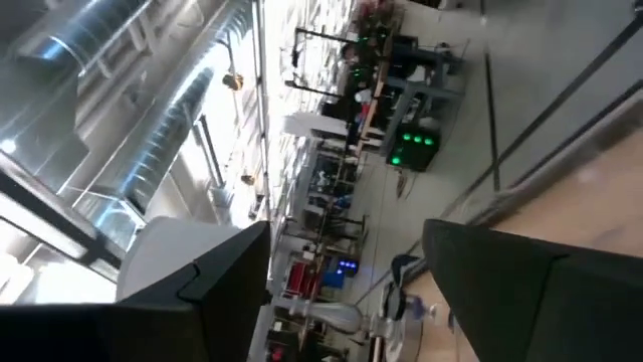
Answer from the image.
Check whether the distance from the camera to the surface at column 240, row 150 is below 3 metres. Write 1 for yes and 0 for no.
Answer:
0
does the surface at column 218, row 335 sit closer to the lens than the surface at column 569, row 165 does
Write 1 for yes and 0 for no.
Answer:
1
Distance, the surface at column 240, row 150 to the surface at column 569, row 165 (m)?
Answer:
4.53
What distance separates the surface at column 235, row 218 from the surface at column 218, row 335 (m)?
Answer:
4.90
